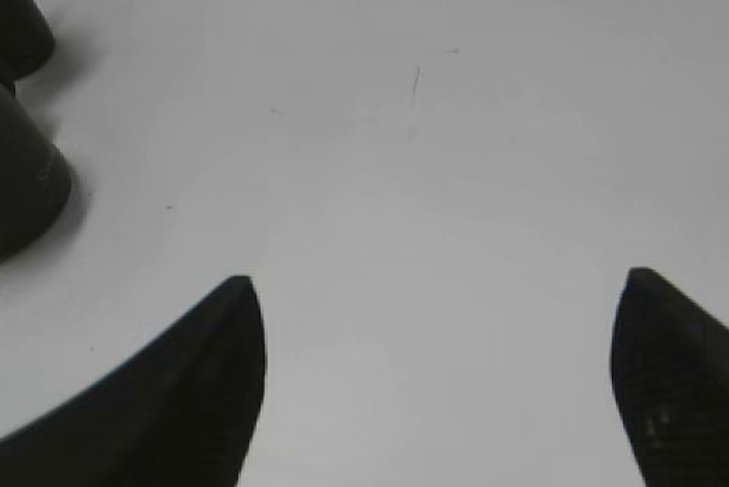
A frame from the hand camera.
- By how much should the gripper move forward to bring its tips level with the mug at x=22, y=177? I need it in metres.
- ~0.236 m
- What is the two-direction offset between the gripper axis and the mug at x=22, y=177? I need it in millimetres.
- 215 mm to the left and 72 mm down
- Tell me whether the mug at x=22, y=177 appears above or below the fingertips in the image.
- above
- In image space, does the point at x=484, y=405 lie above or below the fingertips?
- below
